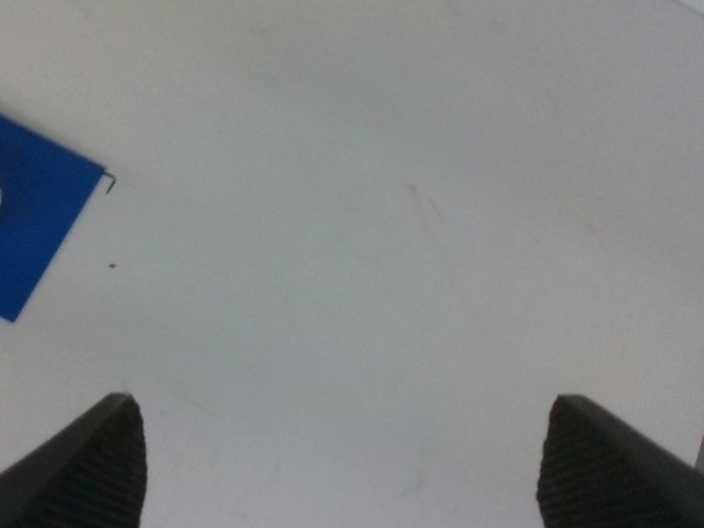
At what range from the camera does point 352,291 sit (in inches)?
15.40

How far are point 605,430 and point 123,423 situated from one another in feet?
0.242

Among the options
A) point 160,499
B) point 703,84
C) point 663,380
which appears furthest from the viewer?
point 703,84

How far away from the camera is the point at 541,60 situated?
45.3 cm

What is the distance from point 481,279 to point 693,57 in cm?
22.9

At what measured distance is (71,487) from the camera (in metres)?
0.082

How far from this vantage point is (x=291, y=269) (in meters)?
0.387

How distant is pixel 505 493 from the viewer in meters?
0.381

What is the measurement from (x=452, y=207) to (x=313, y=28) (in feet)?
0.475

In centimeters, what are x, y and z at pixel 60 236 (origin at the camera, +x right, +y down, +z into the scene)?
(-16.4, -1.5, 36.4)

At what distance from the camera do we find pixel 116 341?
358mm

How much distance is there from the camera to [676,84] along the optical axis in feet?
1.543

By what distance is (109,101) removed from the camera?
1.271 ft

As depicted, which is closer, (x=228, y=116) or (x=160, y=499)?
(x=160, y=499)

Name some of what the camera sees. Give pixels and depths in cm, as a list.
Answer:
- mat [3, 241]: 35.6 cm

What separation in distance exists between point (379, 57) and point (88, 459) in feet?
1.245

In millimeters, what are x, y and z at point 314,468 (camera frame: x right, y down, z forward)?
(-21, 112, 364)

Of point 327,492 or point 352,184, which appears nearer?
point 327,492
